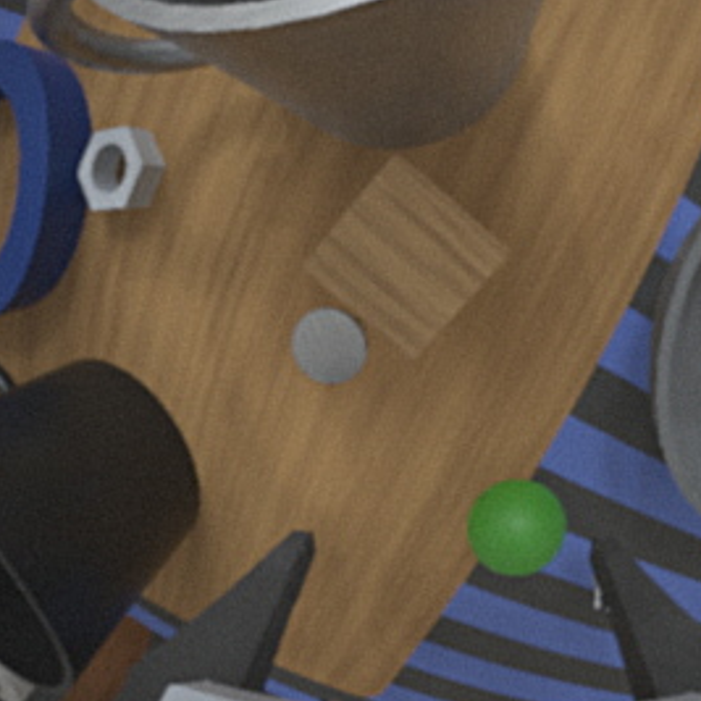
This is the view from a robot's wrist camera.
Input: Measure how far pixel [22, 111] and pixel [255, 313] are from each other. [cm]
Output: roughly 11.4 cm
Input: Does the coin at pixel [329, 345] appear closer to the camera than the ball at pixel [515, 526] in this picture?
Output: nope
Input: Next: pixel [599, 636] or the block at pixel [405, 258], which is closer to the camera?
Output: the block at pixel [405, 258]
Input: Camera distance of the nut at pixel [106, 166]? [cm]
Output: roughly 14.8 cm
Input: If I'm looking through this camera, how far away is pixel [22, 111]? [cm]
Output: roughly 13.1 cm
Input: How far off is pixel [536, 271] from whoever took this picture? [cm]
Output: roughly 13.1 cm
Input: Looking from the camera, how much further away is pixel [169, 200] than pixel [665, 161]? [cm]
Output: roughly 3.9 cm
